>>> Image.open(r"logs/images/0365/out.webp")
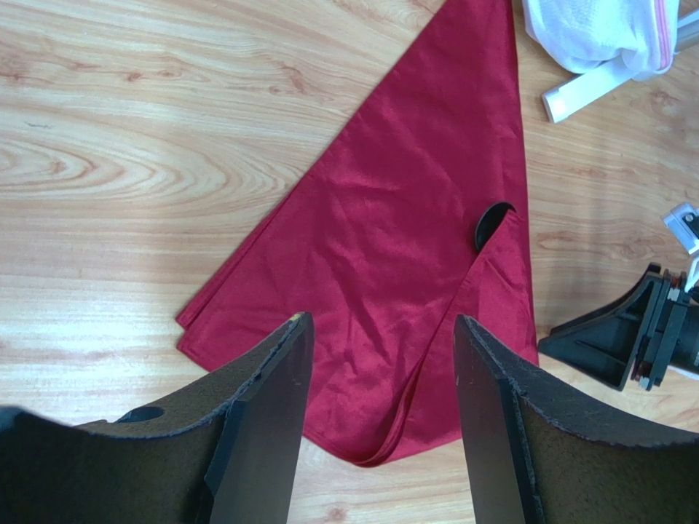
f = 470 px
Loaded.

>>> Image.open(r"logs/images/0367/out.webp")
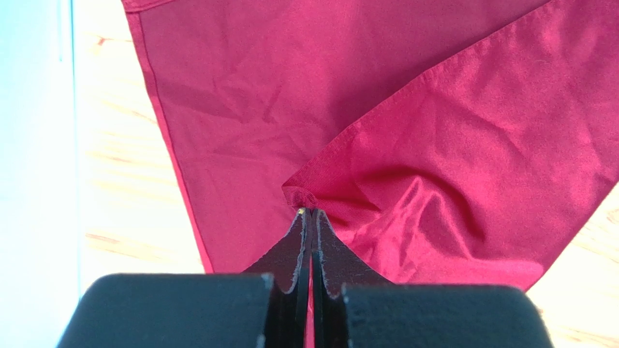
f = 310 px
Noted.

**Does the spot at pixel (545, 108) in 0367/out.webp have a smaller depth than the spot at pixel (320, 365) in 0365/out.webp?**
yep

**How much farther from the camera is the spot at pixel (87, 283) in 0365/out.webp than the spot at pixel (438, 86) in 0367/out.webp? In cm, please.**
9.7 centimeters

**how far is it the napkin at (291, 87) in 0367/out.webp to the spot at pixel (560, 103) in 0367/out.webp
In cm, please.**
around 19.2 centimeters

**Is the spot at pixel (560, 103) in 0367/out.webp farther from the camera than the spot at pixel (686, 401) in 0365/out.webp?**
nope

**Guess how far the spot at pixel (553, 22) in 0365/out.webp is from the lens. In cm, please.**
around 41.3 centimeters

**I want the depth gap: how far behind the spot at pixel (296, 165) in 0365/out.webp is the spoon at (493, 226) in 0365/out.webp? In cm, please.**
around 6.8 centimeters

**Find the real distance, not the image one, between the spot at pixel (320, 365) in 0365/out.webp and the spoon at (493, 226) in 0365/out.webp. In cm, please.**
around 20.9 centimeters

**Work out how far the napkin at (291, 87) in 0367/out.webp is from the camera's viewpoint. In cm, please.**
around 23.7 centimeters

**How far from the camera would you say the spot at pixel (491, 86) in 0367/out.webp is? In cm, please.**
around 22.0 centimeters

